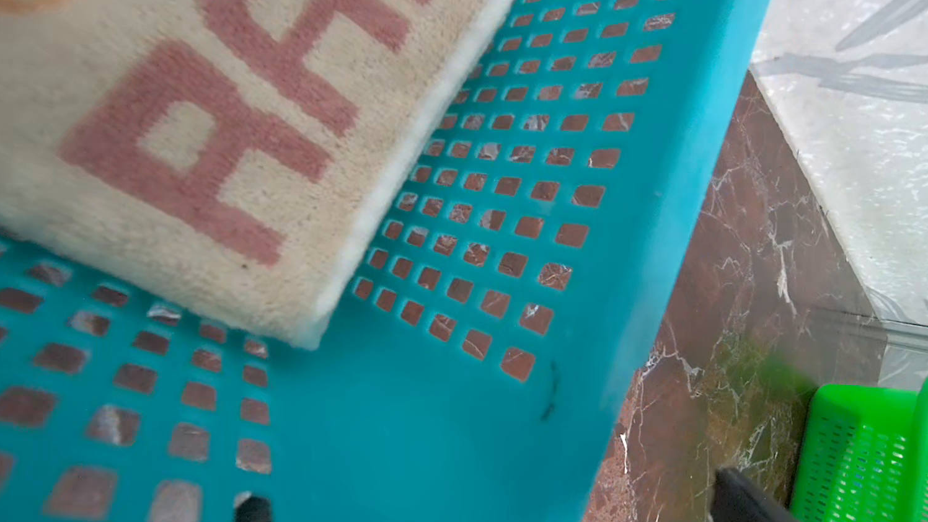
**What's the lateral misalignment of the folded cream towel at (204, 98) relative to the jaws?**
Left 6.9 centimetres.

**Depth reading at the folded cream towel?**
9.7 centimetres.

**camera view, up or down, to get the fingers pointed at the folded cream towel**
Up.

